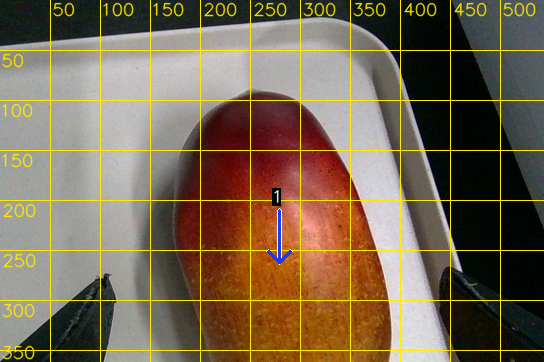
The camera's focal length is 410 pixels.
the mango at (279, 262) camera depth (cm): 11
